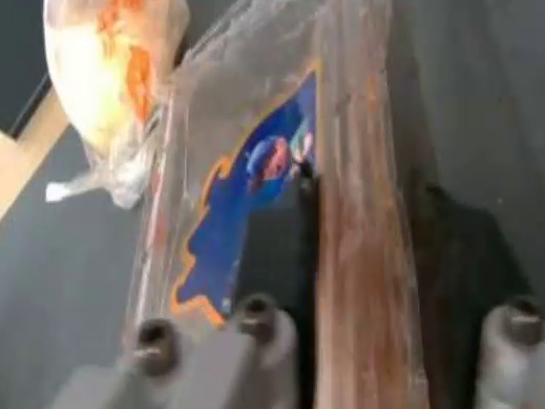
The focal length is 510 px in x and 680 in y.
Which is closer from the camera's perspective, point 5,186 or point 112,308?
point 112,308

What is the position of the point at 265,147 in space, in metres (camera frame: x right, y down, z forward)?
(-0.002, -0.014, 0.168)

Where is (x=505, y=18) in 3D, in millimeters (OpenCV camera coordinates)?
(70, -42, 149)

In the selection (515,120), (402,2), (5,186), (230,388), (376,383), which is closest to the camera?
(230,388)

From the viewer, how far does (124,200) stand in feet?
0.955

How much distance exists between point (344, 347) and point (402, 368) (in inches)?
0.49

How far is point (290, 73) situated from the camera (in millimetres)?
171

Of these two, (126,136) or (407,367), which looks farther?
(126,136)

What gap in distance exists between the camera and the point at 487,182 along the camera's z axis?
0.442ft

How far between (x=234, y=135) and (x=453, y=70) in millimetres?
77

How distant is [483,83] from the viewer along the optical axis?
0.147 metres

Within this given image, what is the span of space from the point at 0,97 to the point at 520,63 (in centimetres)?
63.1

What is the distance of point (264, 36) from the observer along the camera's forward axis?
0.190 m

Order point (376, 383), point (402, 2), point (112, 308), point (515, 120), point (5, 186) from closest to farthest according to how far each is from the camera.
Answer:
point (376, 383), point (515, 120), point (402, 2), point (112, 308), point (5, 186)

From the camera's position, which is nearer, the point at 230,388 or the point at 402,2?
the point at 230,388

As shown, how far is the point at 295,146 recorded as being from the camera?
0.502 feet

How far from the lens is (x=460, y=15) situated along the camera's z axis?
0.533 feet

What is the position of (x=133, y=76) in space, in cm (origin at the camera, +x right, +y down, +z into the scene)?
(-7.2, -5.0, 27.6)

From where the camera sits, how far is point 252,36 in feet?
0.645

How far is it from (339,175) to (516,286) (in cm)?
5.2

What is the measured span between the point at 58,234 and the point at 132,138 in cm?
12.4

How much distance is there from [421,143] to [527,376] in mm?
88

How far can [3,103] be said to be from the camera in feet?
2.095
